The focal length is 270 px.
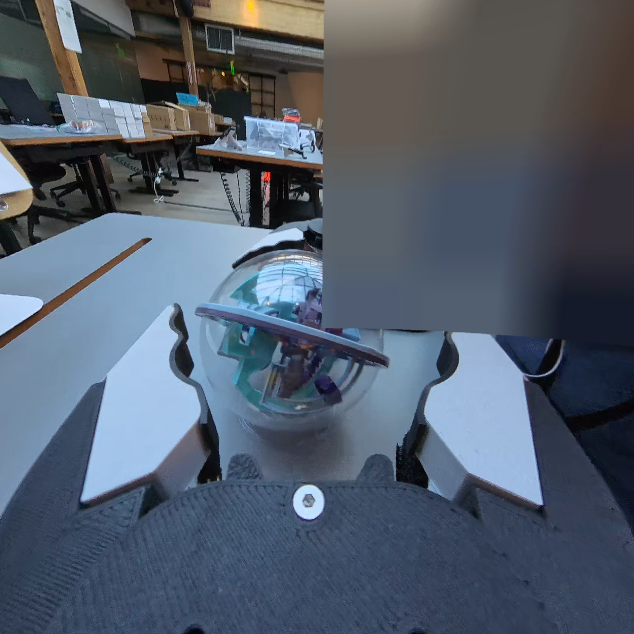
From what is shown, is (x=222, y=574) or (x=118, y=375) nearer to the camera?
(x=222, y=574)

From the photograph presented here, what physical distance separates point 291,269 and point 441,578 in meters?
0.179

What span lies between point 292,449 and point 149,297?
33.8 cm

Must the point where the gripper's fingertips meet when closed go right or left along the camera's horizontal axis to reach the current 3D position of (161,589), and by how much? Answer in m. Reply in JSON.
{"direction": "left", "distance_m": 0.023}

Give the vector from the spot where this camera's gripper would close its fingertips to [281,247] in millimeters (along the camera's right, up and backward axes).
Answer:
(-40, 65, -151)

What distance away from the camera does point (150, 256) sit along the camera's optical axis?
21.26 inches

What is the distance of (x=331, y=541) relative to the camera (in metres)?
0.045

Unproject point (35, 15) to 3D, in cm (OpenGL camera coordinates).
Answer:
(-428.4, 458.0, -404.3)

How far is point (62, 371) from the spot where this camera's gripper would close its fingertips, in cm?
31.8

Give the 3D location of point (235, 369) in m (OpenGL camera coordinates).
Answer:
(-0.060, -0.038, -0.197)

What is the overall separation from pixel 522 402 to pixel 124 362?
0.401 feet

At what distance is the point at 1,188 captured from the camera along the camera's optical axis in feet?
0.992

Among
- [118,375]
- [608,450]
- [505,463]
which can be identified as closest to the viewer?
[505,463]

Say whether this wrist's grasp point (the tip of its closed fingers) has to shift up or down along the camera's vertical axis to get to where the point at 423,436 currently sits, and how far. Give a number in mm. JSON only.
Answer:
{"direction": "down", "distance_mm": 45}

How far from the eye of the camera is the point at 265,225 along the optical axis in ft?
7.520

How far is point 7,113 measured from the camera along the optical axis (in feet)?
13.084

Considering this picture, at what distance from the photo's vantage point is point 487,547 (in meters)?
0.044

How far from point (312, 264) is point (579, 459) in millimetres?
172

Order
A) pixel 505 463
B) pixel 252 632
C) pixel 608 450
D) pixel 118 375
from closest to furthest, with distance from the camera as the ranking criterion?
1. pixel 252 632
2. pixel 505 463
3. pixel 118 375
4. pixel 608 450

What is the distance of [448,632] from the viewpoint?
3.7 centimetres

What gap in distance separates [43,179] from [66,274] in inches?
103.70

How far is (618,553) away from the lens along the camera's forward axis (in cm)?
4.7

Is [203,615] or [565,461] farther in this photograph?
[565,461]

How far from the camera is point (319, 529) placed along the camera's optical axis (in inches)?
1.84

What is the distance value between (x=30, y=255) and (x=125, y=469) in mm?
659

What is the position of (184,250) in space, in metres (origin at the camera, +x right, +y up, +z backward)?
(-0.292, 0.148, -0.587)
